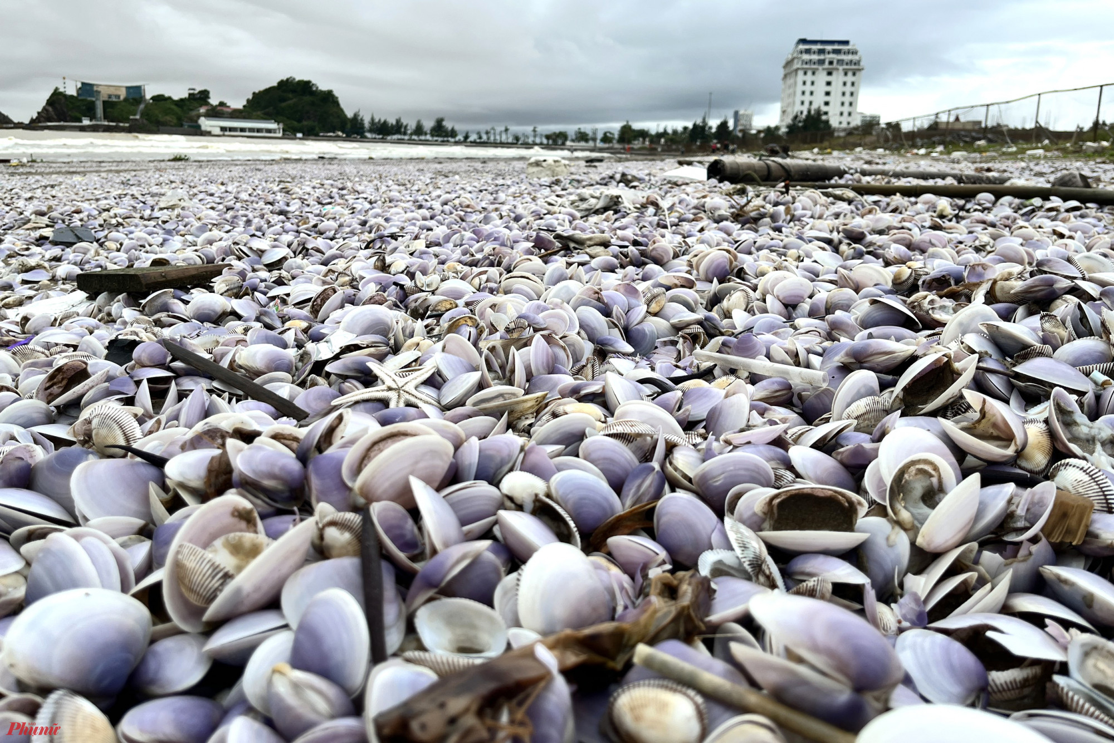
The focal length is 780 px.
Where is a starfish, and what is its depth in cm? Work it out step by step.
Location: (393, 387)
Edges: (333, 400), (435, 370)
Span in the image = √((435 − 333)² + (400 − 370)²) = 106 px
Real span ≈ 8.0 cm
Distance from the camera = focal length × real span / span in the image = 780 × 8.0 / 106 = 58.9 cm
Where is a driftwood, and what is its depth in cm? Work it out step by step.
Location: (825, 170)
Edges: (707, 168), (1008, 177)
Span in the image = √((1008 − 707)² + (177 − 168)²) = 301 px
Real span ≈ 91.5 cm
Distance from the camera = focal length × real span / span in the image = 780 × 91.5 / 301 = 237.1 cm
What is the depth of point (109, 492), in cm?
45.4
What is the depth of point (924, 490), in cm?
44.4
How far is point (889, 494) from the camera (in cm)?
43.8
